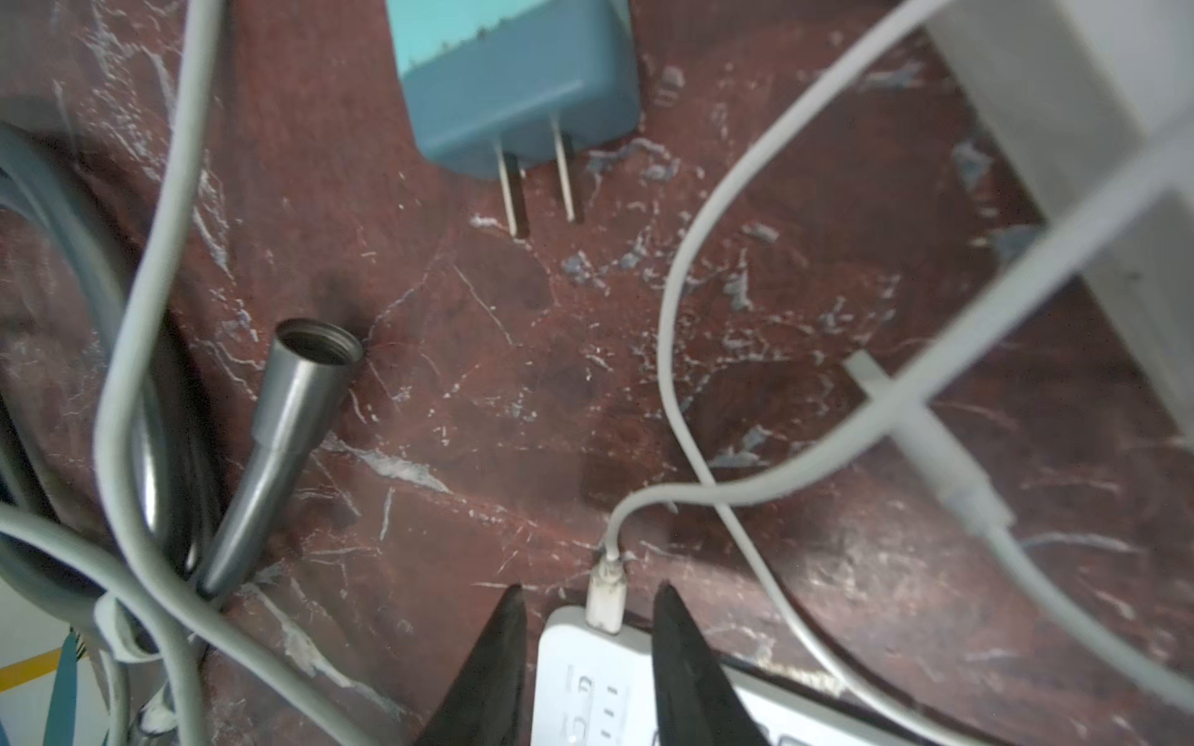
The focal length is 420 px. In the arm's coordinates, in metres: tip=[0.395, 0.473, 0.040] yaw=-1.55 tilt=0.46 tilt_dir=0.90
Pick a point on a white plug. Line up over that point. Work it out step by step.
White plug: at (604, 598)
Where the gripper would land: (615, 555)
Gap right in the picture ≈ -0.002 m
Gap up in the picture ≈ -0.010 m
Picture right, in the arm's axes = (cos(yaw), sin(yaw)) = (cos(-1.55), sin(-1.55)) = (0.021, -1.000)
Picture up, in the arm's axes = (-sin(yaw), cos(yaw)) = (1.000, 0.021)
Move = gap right × picture right + gap up × picture up = -0.002 × (0.021, -1.000) + (-0.010) × (1.000, 0.021) = (-0.010, 0.002) m
New position = tip + move = (0.395, 0.473) + (-0.010, 0.002) = (0.385, 0.475) m
Length of the move = √((-0.010)² + 0.002²) = 0.010 m
Already lined up (within 0.02 m)? 0.010 < 0.02, so yes
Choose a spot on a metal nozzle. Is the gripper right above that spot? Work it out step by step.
Metal nozzle: at (284, 439)
Where the gripper would land: (615, 555)
Gap right in the picture ≈ -0.094 m
Gap up in the picture ≈ 0.026 m
Picture right, in the arm's axes = (cos(yaw), sin(yaw)) = (cos(-1.55), sin(-1.55)) = (0.021, -1.000)
Picture up, in the arm's axes = (-sin(yaw), cos(yaw)) = (1.000, 0.021)
Move = gap right × picture right + gap up × picture up = -0.094 × (0.021, -1.000) + 0.026 × (1.000, 0.021) = (0.024, 0.095) m
New position = tip + move = (0.395, 0.473) + (0.024, 0.095) = (0.419, 0.568) m
Length of the move = √(0.024² + 0.095²) = 0.098 m
Lined up (within 0.02 m)? 0.098 ≥ 0.02, so no
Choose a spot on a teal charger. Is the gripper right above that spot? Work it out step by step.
Teal charger: at (517, 85)
Where the gripper would land: (615, 555)
Gap right in the picture ≈ -0.010 m
Gap up in the picture ≈ 0.098 m
Picture right, in the arm's axes = (cos(yaw), sin(yaw)) = (cos(-1.55), sin(-1.55)) = (0.021, -1.000)
Picture up, in the arm's axes = (-sin(yaw), cos(yaw)) = (1.000, 0.021)
Move = gap right × picture right + gap up × picture up = -0.010 × (0.021, -1.000) + 0.098 × (1.000, 0.021) = (0.098, 0.012) m
New position = tip + move = (0.395, 0.473) + (0.098, 0.012) = (0.493, 0.485) m
Length of the move = √(0.098² + 0.012²) = 0.099 m
Lined up (within 0.02 m)? 0.099 ≥ 0.02, so no
